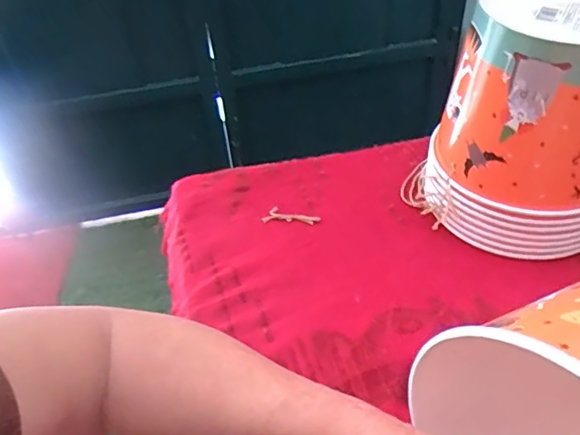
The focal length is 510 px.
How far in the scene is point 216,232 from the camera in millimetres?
480

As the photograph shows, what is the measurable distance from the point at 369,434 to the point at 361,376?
0.098 metres

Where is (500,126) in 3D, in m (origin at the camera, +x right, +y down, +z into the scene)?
(0.158, -0.068, 0.381)

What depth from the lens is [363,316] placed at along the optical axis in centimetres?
40.0

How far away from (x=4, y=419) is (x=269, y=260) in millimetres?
239

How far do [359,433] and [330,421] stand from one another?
1.7cm

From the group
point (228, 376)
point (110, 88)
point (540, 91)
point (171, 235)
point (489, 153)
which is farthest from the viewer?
point (110, 88)

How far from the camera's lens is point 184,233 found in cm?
49.2

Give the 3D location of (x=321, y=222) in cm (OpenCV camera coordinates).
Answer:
(3.0, 0.5, 48.5)

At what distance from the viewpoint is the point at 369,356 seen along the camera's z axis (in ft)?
1.224

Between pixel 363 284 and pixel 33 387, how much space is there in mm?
252

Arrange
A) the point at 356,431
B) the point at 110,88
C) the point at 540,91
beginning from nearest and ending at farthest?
the point at 356,431
the point at 540,91
the point at 110,88

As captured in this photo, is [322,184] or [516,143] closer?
[516,143]

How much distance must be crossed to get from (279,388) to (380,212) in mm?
242

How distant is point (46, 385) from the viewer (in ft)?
0.965

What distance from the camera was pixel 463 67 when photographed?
1.336 ft

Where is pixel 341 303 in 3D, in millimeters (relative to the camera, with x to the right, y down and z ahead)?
(41, 69, 409)

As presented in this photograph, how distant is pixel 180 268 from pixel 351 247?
156mm

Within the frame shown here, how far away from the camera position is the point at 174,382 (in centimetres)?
29.4

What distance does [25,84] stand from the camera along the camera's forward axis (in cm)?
156.3

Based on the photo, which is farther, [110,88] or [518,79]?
[110,88]

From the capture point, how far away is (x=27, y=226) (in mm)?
2039

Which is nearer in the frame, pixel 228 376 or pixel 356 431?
pixel 356 431
